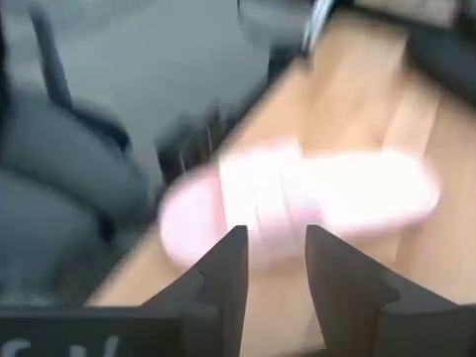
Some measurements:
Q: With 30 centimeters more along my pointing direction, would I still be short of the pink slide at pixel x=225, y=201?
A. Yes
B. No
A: B
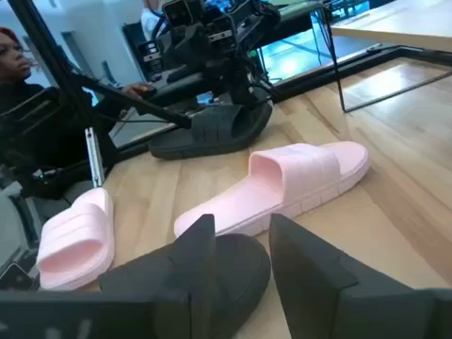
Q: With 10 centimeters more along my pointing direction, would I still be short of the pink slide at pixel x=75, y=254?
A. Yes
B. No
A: A
